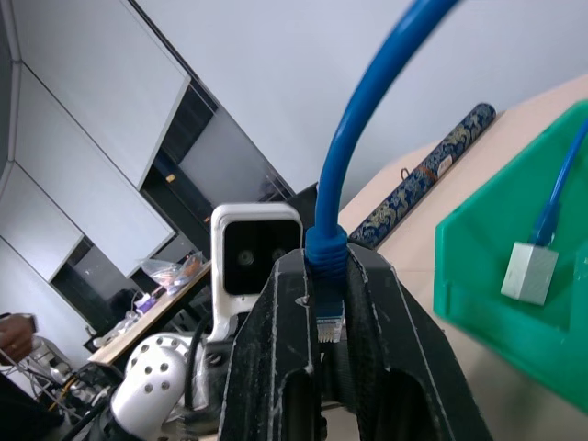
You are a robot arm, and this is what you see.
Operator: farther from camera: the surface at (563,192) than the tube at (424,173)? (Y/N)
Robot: N.
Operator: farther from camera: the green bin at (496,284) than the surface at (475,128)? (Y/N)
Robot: N.
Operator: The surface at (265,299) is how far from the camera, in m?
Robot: About 0.074 meters.
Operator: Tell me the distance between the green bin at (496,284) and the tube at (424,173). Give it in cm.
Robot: About 32.5 centimeters.
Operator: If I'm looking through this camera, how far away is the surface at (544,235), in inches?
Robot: About 8.8 inches.
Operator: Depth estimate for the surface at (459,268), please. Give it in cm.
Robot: About 23.8 centimeters.
